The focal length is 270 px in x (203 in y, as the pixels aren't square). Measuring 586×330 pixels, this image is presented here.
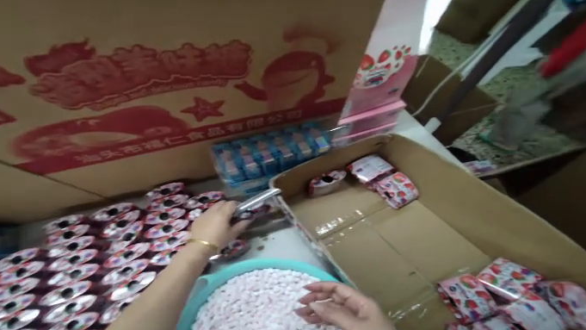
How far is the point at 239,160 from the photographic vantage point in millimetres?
482

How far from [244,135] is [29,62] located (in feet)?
0.97

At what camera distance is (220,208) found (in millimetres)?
451

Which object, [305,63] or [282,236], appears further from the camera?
[282,236]

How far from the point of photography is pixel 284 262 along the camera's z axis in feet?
1.50

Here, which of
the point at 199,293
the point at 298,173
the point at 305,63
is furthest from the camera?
the point at 298,173

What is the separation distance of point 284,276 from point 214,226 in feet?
0.56

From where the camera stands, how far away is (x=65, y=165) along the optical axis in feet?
1.44

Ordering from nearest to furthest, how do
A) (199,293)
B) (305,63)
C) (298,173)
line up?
(305,63), (199,293), (298,173)

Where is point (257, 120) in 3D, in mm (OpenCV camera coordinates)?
(-61, -101, 469)

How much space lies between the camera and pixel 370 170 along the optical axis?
0.59 metres

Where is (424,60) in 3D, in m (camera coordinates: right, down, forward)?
(0.561, -0.586, 1.223)

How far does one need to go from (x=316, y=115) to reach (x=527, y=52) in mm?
430

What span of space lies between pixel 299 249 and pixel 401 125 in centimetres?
50.0

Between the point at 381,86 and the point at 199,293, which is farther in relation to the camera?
the point at 381,86

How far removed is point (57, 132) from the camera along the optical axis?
1.188 ft

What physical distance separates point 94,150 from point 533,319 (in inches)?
30.69

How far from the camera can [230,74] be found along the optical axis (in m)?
0.35

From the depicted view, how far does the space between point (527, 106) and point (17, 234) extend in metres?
1.86

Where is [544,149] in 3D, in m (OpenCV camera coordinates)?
(1.333, -0.102, 1.489)

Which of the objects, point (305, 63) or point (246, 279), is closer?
point (305, 63)

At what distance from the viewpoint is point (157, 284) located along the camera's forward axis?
31.7 cm

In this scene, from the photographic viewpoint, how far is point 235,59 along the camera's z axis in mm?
329
